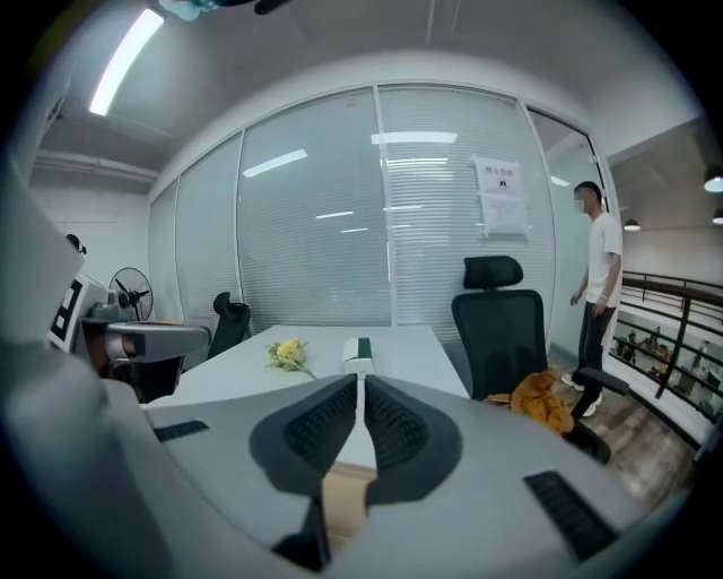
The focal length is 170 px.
**Question:** Give me the depth of the point at <331, 259>. In centimetres, please.
**Answer:** Roughly 97.8 centimeters.

**Question:** I'd like the distance from the camera to the point at <259, 388>. In centimetres, please.
**Answer:** Roughly 44.5 centimeters.

**Question:** Not the pixel distance, the real one: how far is the point at <259, 388> from the point at <346, 216>, in centimetres?
**Answer:** Roughly 90.6 centimeters.

**Question:** From where the camera stands, is the point at <426, 162> or the point at <236, 235> closer?
**Answer:** The point at <426, 162>.

**Question:** What's the camera depth reading for the point at <464, 357>, in centimetres?
**Answer:** Roughly 93.2 centimeters.

**Question:** how far is it the point at <236, 235> to the point at <331, 259>
In centimetres, please.
**Answer:** Roughly 78.8 centimeters.

**Question:** From the camera, how far is the point at <459, 276>, in centimetres?
**Answer:** Roughly 87.8 centimeters.

